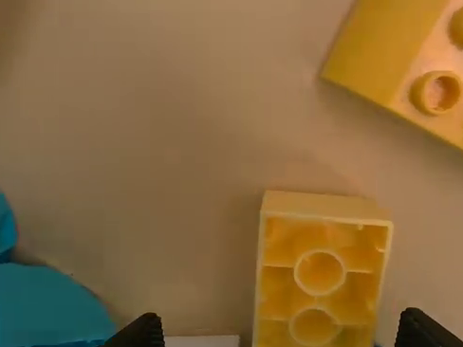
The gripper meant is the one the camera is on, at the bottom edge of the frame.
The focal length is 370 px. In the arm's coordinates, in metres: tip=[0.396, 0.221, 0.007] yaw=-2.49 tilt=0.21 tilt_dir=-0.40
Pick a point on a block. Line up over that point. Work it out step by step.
Block: pixel (324, 245)
Going straight down, the gripper lands at: (283, 317)
Offset right in the picture: about 0.010 m
Offset up in the picture: about 0.021 m
Picture right, in the arm's axes = (cos(yaw), sin(yaw)) = (cos(-2.49), sin(-2.49)) = (-0.795, -0.606)
Picture up, in the arm's axes = (-sin(yaw), cos(yaw)) = (0.606, -0.795)
Move = offset right * picture right + offset up * picture up = 0.010 * (-0.795, -0.606) + 0.021 * (0.606, -0.795) = (0.005, -0.023) m
Goal = tip + move = (0.396, 0.221) + (0.005, -0.023) = (0.401, 0.198) m
Distance to move = sqrt(0.005^2 + (-0.023)^2) = 0.024 m
Lined up before the move (within 0.02 m)? 0.024 >= 0.02, so no
